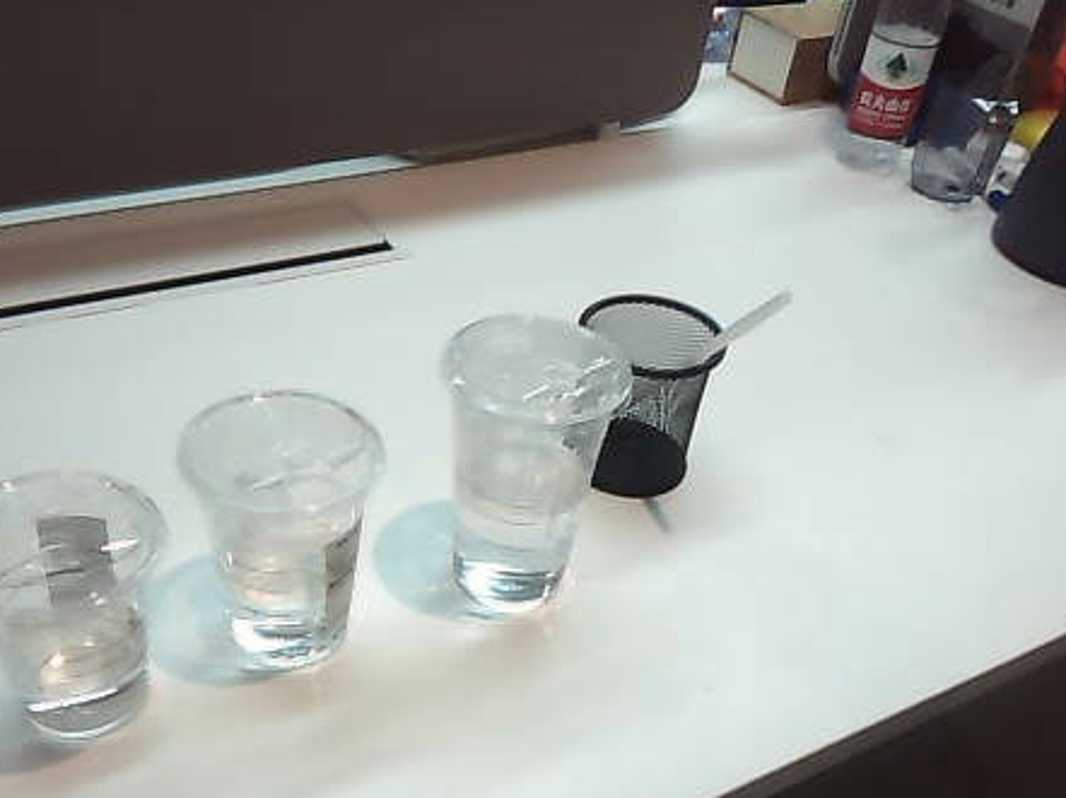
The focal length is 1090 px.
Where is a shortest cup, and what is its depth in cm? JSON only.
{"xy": [47, 553], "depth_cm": 48.2}
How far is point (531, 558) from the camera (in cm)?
59.1
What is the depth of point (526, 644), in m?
0.607
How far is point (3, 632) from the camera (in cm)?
47.5
